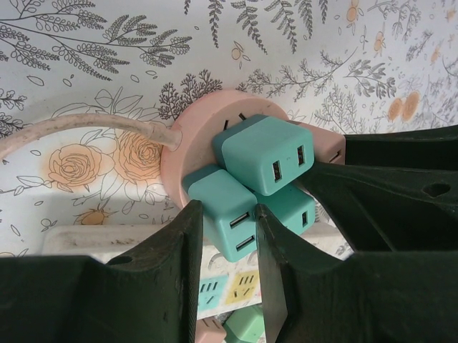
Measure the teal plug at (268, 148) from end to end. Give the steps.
Physical size: about 4.7 cm
Endpoints: (230, 174), (300, 127)
Size in pixels = sqrt((300 - 230)^2 + (174 - 127)^2) = 84 px
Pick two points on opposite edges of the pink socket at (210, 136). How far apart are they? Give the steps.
Physical size: about 8.1 cm
Endpoints: (161, 177), (257, 97)
Size in pixels = sqrt((257 - 161)^2 + (177 - 97)^2) = 125 px
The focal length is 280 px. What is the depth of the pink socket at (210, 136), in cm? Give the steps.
Depth = focal length * physical size / size in pixels = 280 * 8.1 / 125 = 18.1 cm
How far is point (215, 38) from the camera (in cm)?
17.9
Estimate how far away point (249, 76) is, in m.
0.204
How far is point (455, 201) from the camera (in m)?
0.110
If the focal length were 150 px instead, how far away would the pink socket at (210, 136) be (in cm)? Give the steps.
Depth = focal length * physical size / size in pixels = 150 * 8.1 / 125 = 9.7 cm
